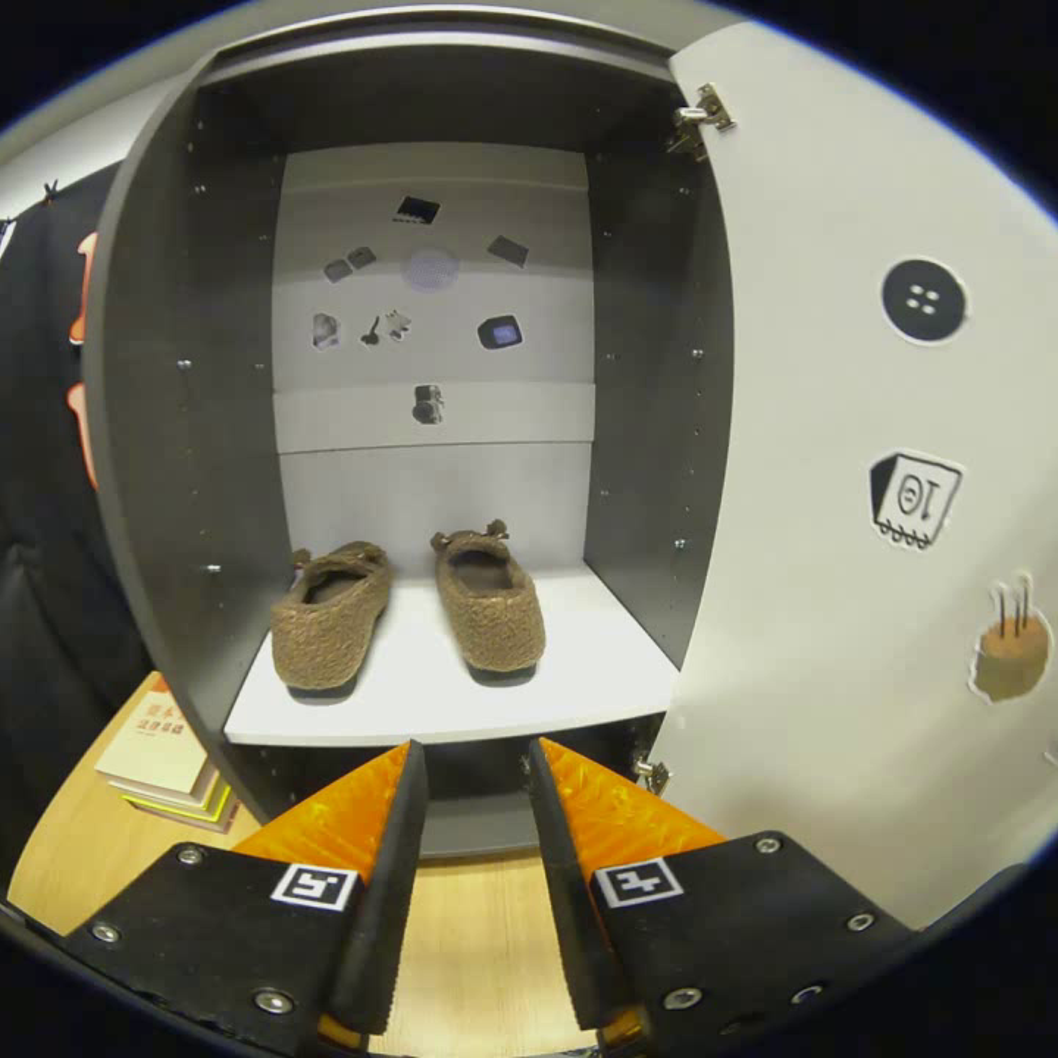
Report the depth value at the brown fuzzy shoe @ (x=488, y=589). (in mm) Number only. 360
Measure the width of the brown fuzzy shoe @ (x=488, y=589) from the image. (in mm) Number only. 66
